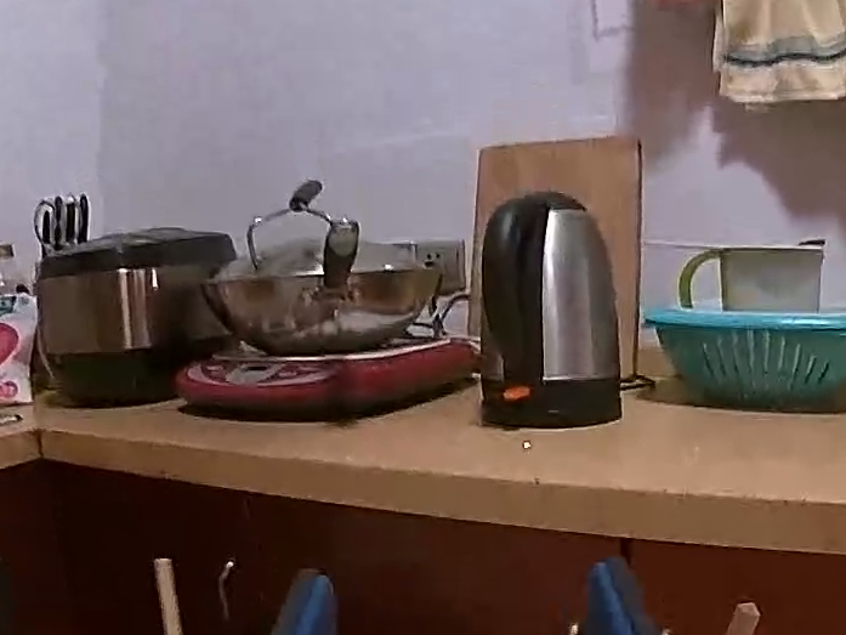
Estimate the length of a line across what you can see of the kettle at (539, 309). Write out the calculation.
True span ~ 13.7 cm
Edges: (482, 309), (615, 309)
Apparent span = 615 - 482 = 133 px
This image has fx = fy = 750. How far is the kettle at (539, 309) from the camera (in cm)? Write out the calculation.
Depth = focal length * true span / apparent span = 750 * 13.7 / 133 = 77.3 cm
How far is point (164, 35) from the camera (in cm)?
137.7
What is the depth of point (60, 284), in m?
0.923
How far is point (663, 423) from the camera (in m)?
0.727
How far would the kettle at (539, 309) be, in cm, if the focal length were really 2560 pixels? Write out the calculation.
Depth = focal length * true span / apparent span = 2560 * 13.7 / 133 = 263.7 cm
